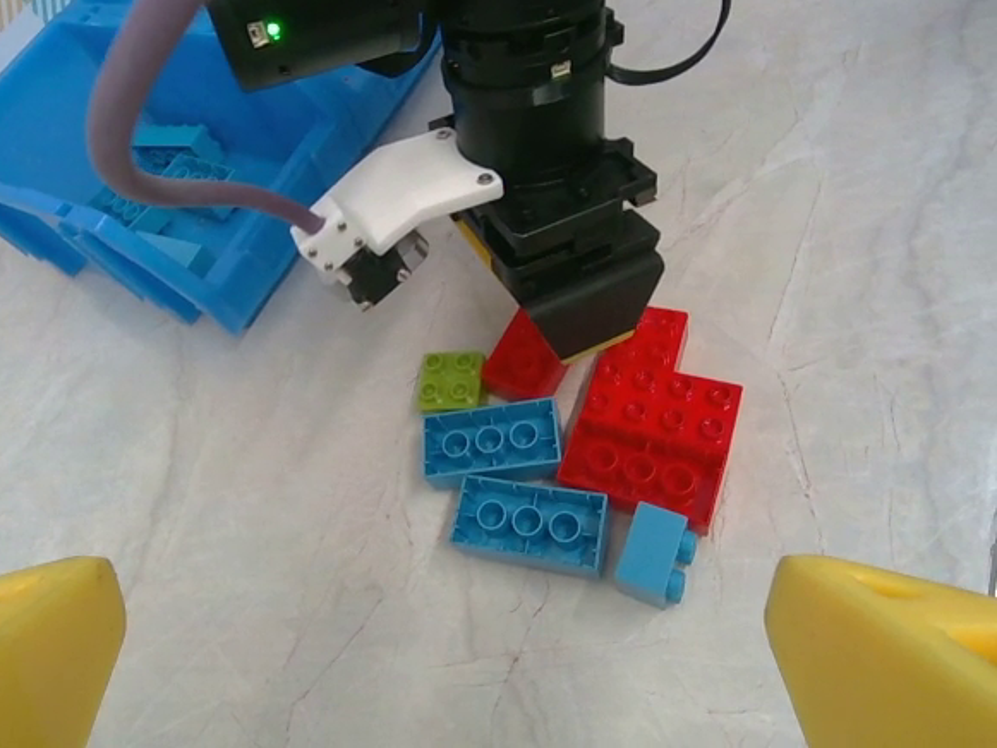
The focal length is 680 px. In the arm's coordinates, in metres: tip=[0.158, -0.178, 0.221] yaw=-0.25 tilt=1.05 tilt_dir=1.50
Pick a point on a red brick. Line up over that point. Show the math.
Red brick: pixel (520, 362)
Going straight down, the gripper lands at: (604, 704)
Offset right in the picture: about -0.017 m
Offset up in the picture: about 0.145 m
Picture right, in the arm's axes = (cos(yaw), sin(yaw)) = (cos(-0.25), sin(-0.25)) = (0.969, -0.247)
Picture up, in the arm's axes = (-sin(yaw), cos(yaw)) = (0.247, 0.969)
Move = offset right * picture right + offset up * picture up = -0.017 * (0.969, -0.247) + 0.145 * (0.247, 0.969) = (0.019, 0.145) m
Goal = tip + move = (0.158, -0.178) + (0.019, 0.145) = (0.177, -0.033) m
Distance to move = sqrt(0.019^2 + 0.145^2) = 0.146 m
Lined up to begin with (within 0.02 m)? 0.146 >= 0.02, so no
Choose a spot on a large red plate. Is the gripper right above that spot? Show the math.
Large red plate: pixel (654, 422)
Going straight down, the gripper lands at: (604, 704)
Offset right in the picture: about 0.038 m
Offset up in the picture: about 0.105 m
Picture right, in the arm's axes = (cos(yaw), sin(yaw)) = (cos(-0.25), sin(-0.25)) = (0.969, -0.247)
Picture up, in the arm's axes = (-sin(yaw), cos(yaw)) = (0.247, 0.969)
Move = offset right * picture right + offset up * picture up = 0.038 * (0.969, -0.247) + 0.105 * (0.247, 0.969) = (0.063, 0.092) m
Goal = tip + move = (0.158, -0.178) + (0.063, 0.092) = (0.221, -0.086) m
Distance to move = sqrt(0.063^2 + 0.092^2) = 0.112 m
Lined up (within 0.02 m)? 0.112 >= 0.02, so no
